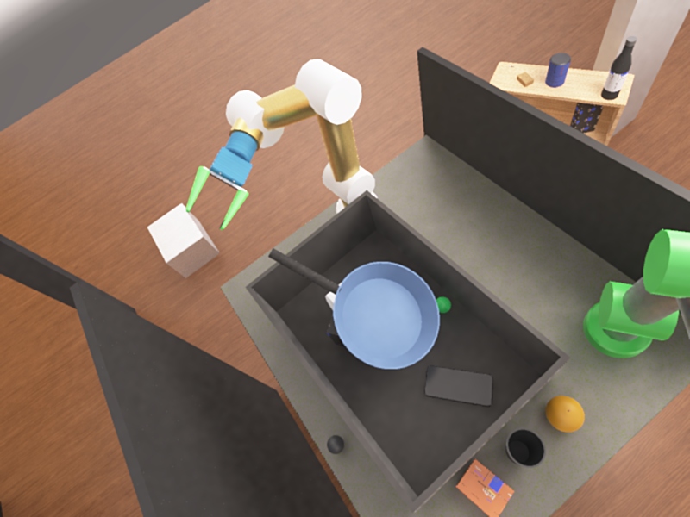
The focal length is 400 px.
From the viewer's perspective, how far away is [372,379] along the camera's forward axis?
3.204 feet

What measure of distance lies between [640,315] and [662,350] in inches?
8.78

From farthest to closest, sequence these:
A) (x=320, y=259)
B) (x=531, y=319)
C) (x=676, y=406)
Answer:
(x=676, y=406) > (x=320, y=259) > (x=531, y=319)

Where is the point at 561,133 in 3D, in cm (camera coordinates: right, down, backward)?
(45.9, -26.5, -85.0)

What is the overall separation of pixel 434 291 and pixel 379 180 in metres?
0.425

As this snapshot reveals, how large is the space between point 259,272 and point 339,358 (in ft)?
1.233

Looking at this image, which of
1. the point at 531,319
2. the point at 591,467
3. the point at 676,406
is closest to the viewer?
the point at 591,467

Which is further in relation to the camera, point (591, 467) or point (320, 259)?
point (320, 259)

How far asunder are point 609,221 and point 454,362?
0.472 metres

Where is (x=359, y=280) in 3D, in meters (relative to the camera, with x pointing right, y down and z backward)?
(0.033, 0.051, -0.925)

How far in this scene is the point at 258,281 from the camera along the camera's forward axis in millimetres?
991

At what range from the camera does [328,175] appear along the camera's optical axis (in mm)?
1094

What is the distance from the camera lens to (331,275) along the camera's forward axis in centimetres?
114.6

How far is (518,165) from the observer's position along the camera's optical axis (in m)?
1.030

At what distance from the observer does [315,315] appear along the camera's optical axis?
3.594 ft

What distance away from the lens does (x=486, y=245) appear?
1.083 metres

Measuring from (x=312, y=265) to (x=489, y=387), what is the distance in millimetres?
532

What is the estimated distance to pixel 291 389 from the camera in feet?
3.324

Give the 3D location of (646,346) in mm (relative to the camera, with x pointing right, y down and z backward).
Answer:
(638, 187, -847)

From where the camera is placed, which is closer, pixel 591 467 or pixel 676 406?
pixel 591 467

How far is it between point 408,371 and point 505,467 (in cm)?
27.7

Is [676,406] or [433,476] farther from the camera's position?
[676,406]

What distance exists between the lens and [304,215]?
2.487 m
